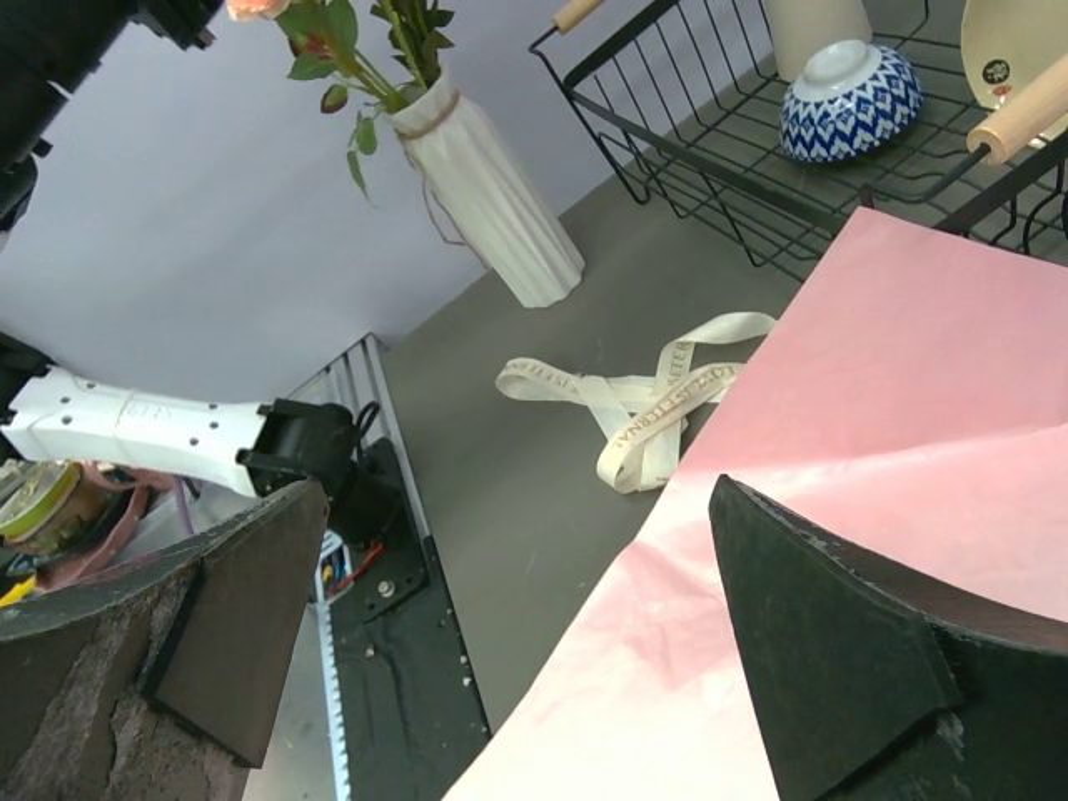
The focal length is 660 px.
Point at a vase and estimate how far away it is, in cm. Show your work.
Position in the image: (479, 184)
Opposite edges: (417, 98), (561, 299)
Size in the image = √((561 - 417)² + (299 - 98)²) = 247 px
True size ≈ 23.4 cm
Distance = focal length × true size / size in the image = 660 × 23.4 / 247 = 62.5 cm
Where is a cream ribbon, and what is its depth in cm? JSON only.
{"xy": [639, 409], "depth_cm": 53.0}
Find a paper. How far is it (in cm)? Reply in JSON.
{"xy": [898, 409], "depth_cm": 37.2}
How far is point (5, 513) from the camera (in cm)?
81.3
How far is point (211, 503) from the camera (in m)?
0.80
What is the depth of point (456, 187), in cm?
57.0
